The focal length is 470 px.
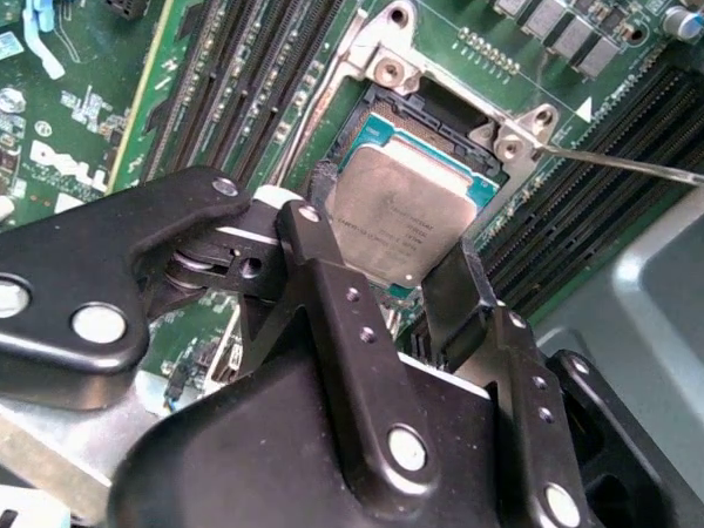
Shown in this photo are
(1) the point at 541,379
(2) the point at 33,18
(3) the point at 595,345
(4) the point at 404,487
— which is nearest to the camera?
(4) the point at 404,487

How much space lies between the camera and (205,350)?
21.5 centimetres

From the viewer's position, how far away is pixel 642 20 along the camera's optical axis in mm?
130

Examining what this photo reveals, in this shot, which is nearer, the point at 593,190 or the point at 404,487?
the point at 404,487

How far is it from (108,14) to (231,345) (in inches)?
5.32

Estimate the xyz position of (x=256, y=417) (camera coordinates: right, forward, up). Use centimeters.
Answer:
(-1.3, 6.1, -2.0)

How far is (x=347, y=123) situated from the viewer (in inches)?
5.83

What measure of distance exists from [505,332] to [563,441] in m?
0.034

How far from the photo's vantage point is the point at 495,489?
2.84 inches

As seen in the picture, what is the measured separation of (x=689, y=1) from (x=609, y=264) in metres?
0.091

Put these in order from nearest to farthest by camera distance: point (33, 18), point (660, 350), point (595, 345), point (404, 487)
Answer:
point (404, 487) < point (33, 18) < point (660, 350) < point (595, 345)

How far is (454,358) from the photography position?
0.126 m

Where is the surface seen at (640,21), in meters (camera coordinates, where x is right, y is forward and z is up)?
(0.082, 0.131, 0.069)

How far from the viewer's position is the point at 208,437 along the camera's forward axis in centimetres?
5.5

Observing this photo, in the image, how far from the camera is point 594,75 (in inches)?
5.22

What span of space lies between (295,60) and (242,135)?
0.098ft

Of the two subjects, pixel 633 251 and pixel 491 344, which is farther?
pixel 633 251

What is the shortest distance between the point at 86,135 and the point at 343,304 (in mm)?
124

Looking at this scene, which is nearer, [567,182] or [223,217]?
[223,217]

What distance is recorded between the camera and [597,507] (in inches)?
3.82

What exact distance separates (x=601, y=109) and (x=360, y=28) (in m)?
0.080

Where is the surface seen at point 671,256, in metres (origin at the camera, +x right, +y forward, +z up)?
(0.115, 0.166, 0.003)

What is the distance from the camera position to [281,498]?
2.11 inches
